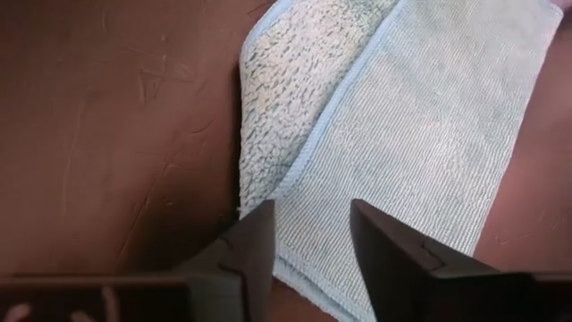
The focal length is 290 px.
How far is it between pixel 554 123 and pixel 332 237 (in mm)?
232

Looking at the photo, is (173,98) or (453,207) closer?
(173,98)

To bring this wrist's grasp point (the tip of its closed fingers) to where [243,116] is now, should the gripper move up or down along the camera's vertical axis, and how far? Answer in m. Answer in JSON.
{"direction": "up", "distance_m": 0.040}

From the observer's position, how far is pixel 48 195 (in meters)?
0.098

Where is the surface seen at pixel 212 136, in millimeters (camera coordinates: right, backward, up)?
(-33, -124, 12)

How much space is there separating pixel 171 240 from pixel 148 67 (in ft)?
0.230

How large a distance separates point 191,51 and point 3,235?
0.093 metres

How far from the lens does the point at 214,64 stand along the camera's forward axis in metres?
0.129

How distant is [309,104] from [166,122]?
2.60 inches

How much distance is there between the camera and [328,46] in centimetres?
15.1

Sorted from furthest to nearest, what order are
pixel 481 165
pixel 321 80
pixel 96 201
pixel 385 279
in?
pixel 481 165 > pixel 321 80 > pixel 96 201 > pixel 385 279

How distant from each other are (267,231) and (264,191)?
43mm

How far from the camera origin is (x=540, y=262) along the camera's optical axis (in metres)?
0.202

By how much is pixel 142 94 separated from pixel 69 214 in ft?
0.168

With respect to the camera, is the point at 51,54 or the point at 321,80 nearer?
the point at 51,54

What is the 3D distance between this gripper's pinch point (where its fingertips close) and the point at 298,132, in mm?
44

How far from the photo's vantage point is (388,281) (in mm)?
75

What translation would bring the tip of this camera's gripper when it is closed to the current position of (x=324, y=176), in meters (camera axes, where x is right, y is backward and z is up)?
(0.007, -0.030, 0.013)

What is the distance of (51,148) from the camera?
0.330 ft

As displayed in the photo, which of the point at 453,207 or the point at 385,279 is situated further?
the point at 453,207

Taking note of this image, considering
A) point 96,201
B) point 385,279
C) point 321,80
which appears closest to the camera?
point 385,279

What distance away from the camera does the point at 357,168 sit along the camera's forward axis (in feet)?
0.486

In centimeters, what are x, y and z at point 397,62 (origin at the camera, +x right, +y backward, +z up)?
(6.4, -17.0, 6.0)

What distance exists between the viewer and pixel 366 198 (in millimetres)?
147

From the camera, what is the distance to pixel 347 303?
0.440ft

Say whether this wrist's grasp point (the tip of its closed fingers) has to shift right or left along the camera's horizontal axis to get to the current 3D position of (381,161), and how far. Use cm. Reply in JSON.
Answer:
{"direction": "right", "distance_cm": 4.0}

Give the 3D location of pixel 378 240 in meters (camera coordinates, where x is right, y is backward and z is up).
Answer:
(0.025, -0.080, -0.021)
